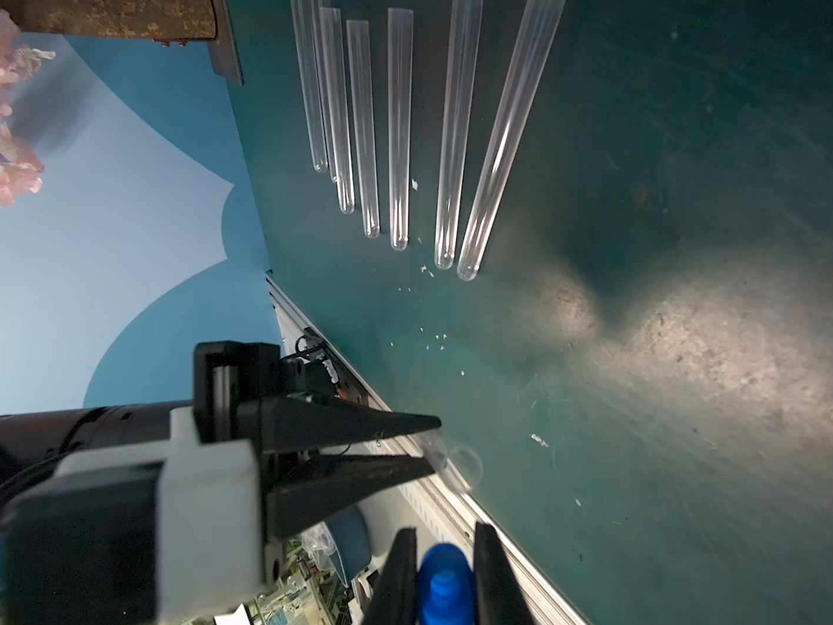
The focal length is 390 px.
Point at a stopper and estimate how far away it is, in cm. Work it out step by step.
Pixel: (443, 603)
Edges: (417, 603), (474, 603)
Apparent size = 474 - 417 = 57 px
Actual size ≈ 1.1 cm
Depth = focal length × actual size / apparent size = 390 × 1.1 / 57 = 7.5 cm
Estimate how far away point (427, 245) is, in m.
0.298
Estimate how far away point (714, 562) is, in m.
0.190
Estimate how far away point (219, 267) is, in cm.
72.2
